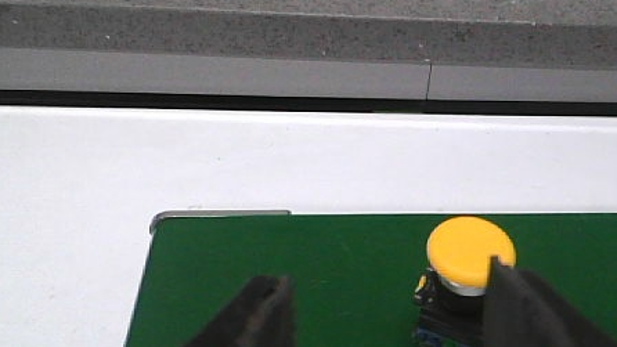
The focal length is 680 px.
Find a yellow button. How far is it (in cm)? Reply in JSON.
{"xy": [466, 273], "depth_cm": 28.1}
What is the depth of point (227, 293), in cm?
36.0
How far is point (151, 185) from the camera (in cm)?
51.0
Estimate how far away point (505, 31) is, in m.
0.537
